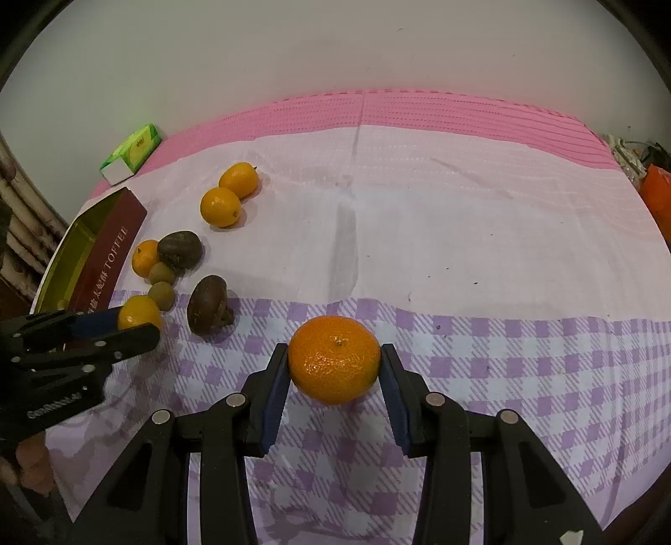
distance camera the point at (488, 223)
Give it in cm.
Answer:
17.7 centimeters
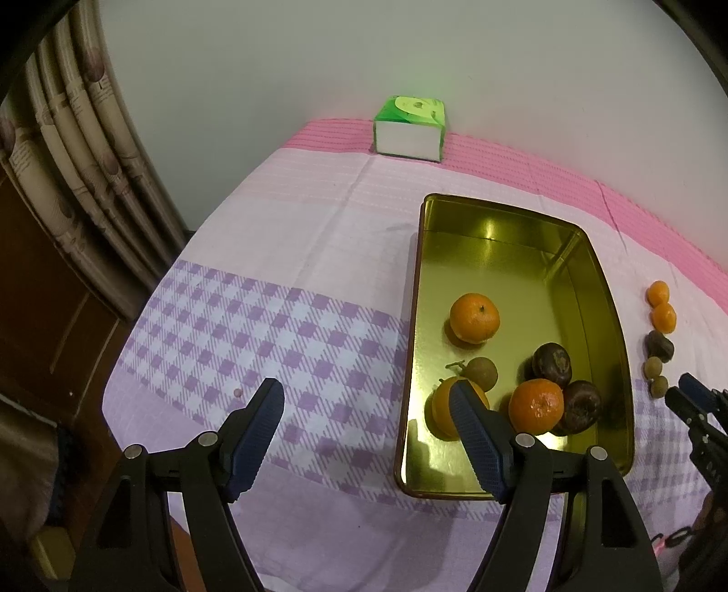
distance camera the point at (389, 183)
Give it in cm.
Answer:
31.7 centimeters
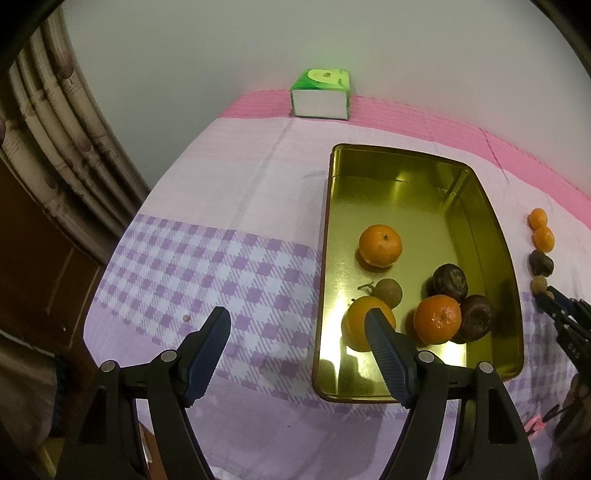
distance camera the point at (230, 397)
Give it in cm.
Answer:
15.0 centimeters
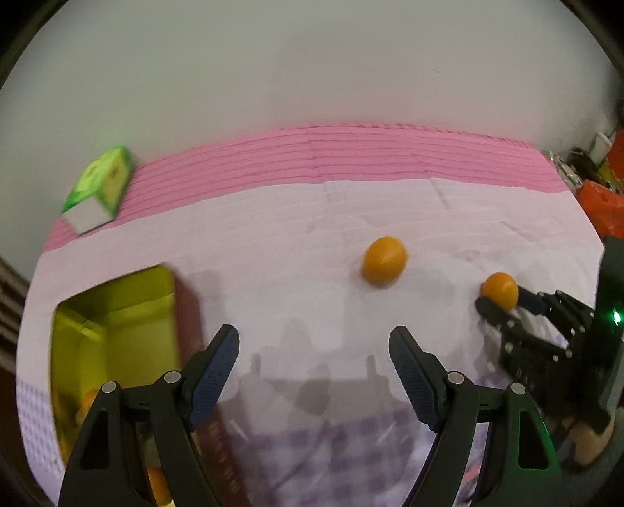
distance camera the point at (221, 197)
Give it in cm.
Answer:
25.9 centimeters
